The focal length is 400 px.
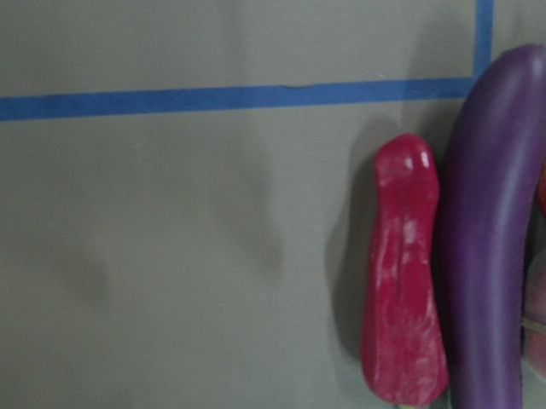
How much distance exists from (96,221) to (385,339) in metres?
0.139

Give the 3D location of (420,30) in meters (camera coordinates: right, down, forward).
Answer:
(0.066, -0.080, 0.178)

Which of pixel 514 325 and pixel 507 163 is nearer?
pixel 507 163

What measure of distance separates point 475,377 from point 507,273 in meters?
0.053

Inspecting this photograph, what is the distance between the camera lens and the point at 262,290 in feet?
0.642

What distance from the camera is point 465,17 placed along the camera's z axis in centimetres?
18.1

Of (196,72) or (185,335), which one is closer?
(196,72)

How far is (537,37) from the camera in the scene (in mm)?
190

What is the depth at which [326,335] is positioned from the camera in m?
0.209

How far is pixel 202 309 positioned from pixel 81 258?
2.36 inches

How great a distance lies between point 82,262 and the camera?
176 mm

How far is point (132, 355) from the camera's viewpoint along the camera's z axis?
7.53 inches

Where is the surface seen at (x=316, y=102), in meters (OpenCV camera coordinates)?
(0.019, -0.047, 0.178)

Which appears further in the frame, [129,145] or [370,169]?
[370,169]

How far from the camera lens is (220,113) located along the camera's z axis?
17.2 cm

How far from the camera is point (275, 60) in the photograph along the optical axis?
0.171 meters

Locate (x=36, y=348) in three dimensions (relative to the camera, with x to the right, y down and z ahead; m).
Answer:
(-0.109, 0.065, 0.181)

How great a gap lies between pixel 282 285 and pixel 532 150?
0.122 m

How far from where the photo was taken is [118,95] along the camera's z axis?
16.3 centimetres

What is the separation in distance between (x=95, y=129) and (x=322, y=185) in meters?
0.102

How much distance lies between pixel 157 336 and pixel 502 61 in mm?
191
